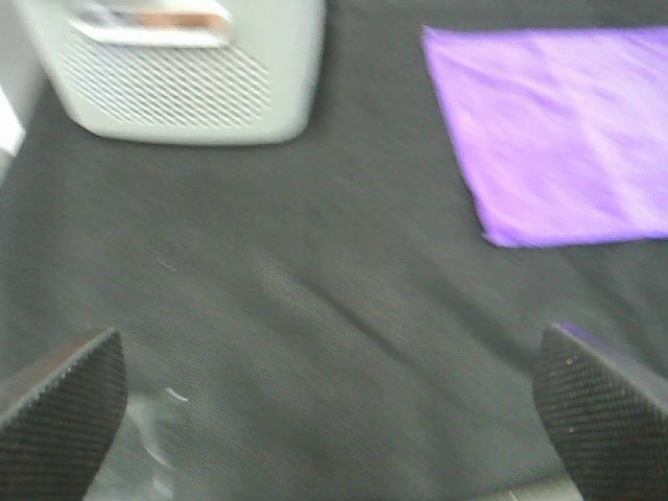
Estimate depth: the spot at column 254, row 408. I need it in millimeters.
Roughly 353 mm.
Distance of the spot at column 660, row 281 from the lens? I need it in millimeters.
Somewhere near 432 mm.
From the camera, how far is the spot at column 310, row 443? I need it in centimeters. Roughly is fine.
Maybe 34 cm.
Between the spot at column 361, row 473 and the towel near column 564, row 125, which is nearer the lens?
Closer: the spot at column 361, row 473
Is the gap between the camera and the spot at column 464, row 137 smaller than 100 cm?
yes
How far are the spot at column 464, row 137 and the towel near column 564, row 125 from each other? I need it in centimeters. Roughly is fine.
Around 11 cm.
